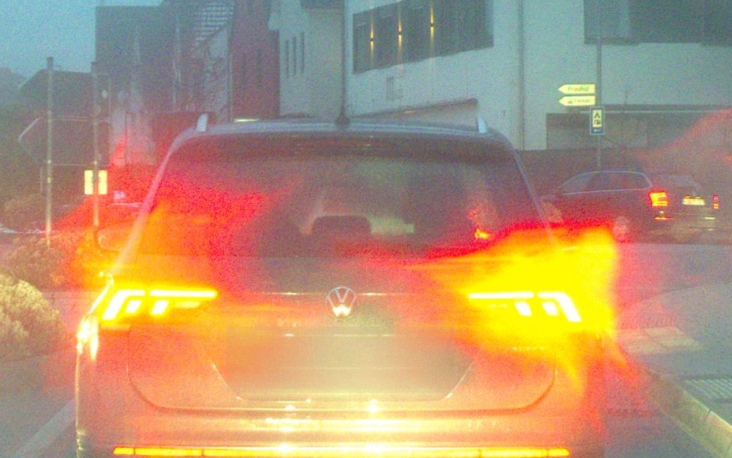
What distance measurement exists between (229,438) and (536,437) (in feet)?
3.13

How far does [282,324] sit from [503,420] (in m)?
0.75

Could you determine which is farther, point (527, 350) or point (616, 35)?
point (616, 35)

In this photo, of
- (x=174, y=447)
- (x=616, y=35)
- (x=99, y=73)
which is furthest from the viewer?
(x=616, y=35)

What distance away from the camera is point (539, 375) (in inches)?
306

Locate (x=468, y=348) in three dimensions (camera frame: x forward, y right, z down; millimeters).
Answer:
(7738, 318, 369)

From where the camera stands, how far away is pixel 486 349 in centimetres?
779

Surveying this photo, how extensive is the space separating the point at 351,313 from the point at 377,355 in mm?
153

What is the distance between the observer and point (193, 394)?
25.4ft

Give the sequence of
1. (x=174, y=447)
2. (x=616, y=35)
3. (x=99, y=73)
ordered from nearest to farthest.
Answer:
(x=174, y=447) < (x=99, y=73) < (x=616, y=35)

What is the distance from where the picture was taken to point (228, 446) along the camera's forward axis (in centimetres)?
769

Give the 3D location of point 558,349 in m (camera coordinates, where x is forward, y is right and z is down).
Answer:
(7.78, 0.60, 0.38)

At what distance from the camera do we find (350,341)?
777 centimetres

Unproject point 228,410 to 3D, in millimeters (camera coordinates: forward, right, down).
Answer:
(7732, -430, 563)

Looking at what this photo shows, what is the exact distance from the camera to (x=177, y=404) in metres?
7.70

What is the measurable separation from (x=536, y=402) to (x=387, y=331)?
513 millimetres

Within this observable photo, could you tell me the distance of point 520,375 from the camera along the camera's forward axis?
774 cm

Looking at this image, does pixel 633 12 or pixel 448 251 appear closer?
pixel 448 251

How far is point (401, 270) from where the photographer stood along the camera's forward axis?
7.79 metres

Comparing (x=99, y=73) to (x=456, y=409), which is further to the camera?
(x=99, y=73)

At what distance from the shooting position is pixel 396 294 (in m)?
7.77

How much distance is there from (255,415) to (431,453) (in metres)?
0.56

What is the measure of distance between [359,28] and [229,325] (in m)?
71.0
